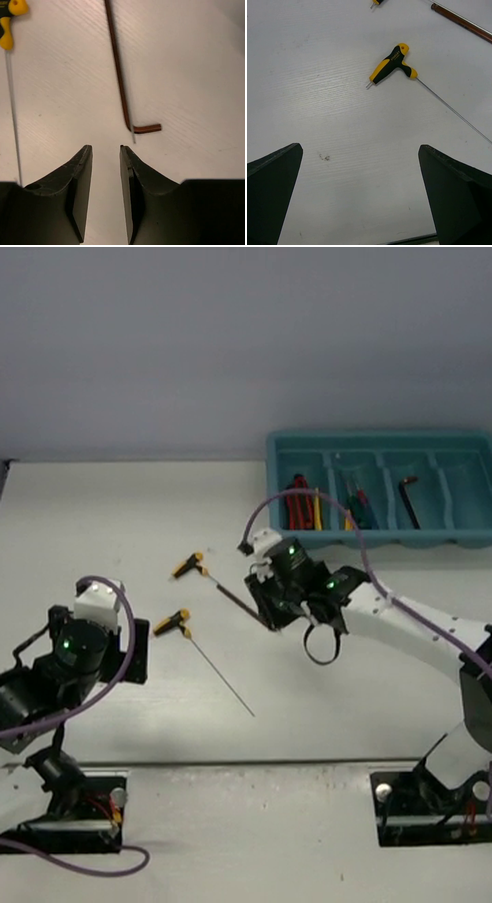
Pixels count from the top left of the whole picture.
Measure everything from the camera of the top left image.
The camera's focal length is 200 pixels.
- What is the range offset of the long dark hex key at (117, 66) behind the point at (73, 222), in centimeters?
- Depth difference is 15 centimeters.
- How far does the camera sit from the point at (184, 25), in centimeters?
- That's 22 centimeters.
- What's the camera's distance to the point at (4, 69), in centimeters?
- Close to 22 centimeters.
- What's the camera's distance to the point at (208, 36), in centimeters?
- I'd estimate 22 centimeters.
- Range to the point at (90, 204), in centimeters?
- Approximately 25 centimeters.
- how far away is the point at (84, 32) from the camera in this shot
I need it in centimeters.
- Close to 22 centimeters.
